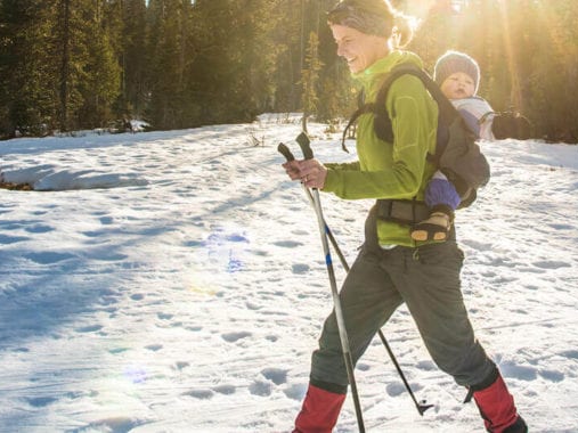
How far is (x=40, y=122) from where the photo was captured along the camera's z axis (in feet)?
94.0

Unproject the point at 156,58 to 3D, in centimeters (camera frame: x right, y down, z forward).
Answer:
(-889, -1060, 3583)

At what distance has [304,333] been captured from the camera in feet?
13.2

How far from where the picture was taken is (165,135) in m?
18.2

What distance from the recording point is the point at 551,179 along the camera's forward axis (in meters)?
10.5

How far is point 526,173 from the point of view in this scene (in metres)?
11.2

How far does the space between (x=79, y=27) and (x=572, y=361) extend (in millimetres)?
31879

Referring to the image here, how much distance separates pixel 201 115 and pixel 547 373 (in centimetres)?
2940

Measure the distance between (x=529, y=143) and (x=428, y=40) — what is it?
20.7ft

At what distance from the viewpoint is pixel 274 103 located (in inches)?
2199

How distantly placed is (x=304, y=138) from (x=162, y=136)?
16384mm

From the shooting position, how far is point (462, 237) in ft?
22.1

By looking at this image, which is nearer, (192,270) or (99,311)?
(99,311)

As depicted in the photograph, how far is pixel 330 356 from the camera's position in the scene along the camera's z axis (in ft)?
7.81

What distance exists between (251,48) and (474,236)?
30066 millimetres

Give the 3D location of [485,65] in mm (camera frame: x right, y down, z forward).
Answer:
(11466, -8839, 31451)

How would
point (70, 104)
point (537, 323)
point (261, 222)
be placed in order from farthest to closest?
point (70, 104)
point (261, 222)
point (537, 323)

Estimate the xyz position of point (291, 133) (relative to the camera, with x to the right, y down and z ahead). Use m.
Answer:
(0.08, -3.05, 19.75)

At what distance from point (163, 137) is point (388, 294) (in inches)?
628

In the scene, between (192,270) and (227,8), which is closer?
(192,270)

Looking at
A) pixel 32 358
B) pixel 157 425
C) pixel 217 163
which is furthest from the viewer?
pixel 217 163

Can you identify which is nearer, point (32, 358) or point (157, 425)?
point (157, 425)

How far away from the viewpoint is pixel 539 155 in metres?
14.0
